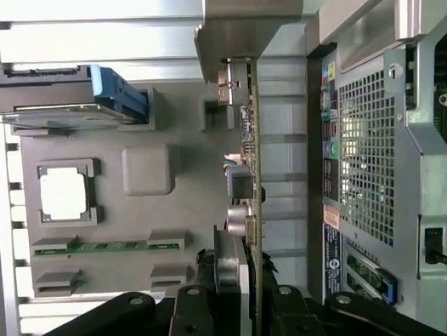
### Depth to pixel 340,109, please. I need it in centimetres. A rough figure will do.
28 centimetres

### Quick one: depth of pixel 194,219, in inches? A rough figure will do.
13 inches

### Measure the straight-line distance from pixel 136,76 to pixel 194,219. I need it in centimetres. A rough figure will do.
15 centimetres

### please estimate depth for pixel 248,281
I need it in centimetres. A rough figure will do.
12 centimetres

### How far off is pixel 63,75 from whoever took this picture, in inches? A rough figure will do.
7 inches

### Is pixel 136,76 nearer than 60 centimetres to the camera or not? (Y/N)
Y

